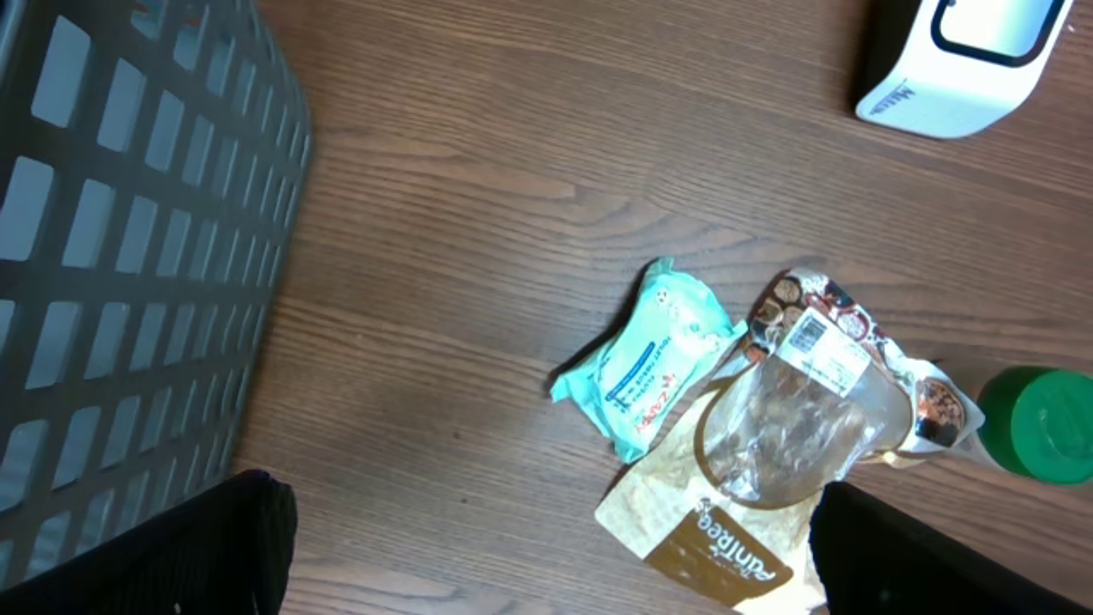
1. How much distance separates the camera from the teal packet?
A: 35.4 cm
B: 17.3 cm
A: 35.4 cm
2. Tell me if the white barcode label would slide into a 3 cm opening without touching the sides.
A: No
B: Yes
A: No
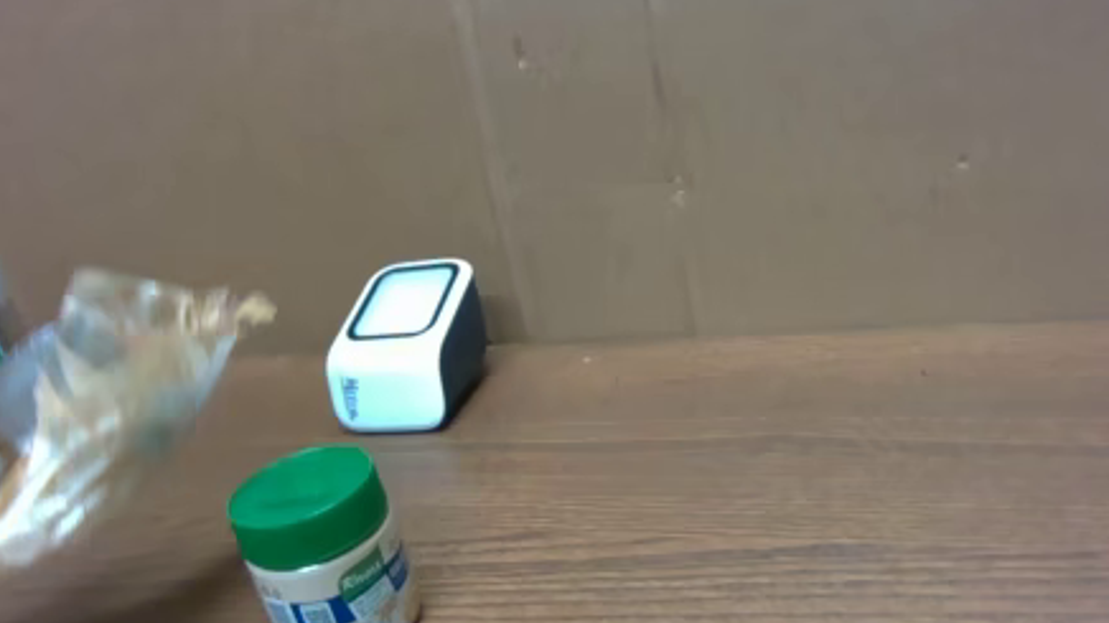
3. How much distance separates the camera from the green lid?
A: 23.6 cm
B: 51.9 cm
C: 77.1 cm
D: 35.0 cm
D: 35.0 cm
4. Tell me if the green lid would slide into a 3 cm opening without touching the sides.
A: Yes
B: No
B: No
